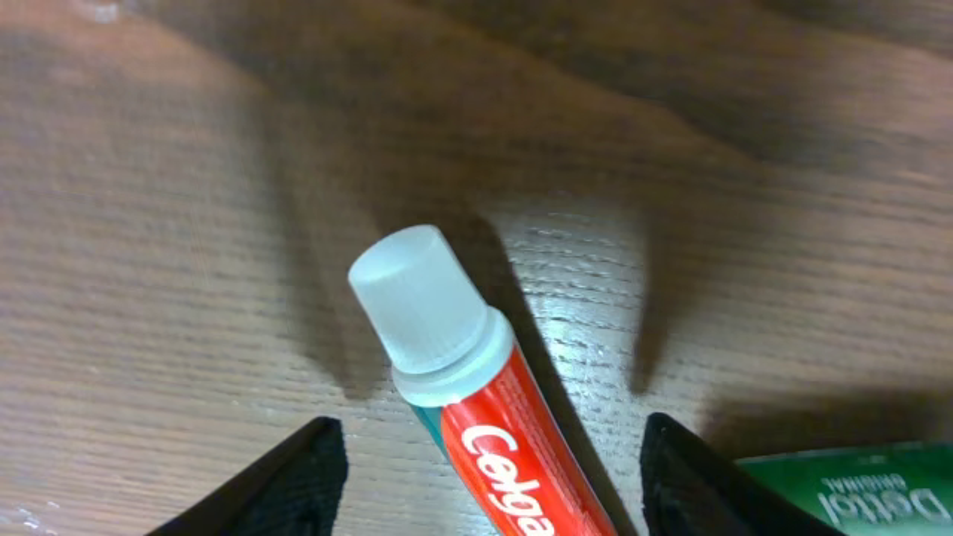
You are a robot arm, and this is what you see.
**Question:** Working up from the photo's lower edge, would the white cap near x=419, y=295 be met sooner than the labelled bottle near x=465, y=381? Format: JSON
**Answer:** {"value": "no"}

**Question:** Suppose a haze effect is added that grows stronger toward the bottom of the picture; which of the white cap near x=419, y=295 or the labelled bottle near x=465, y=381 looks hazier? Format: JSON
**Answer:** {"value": "the labelled bottle"}

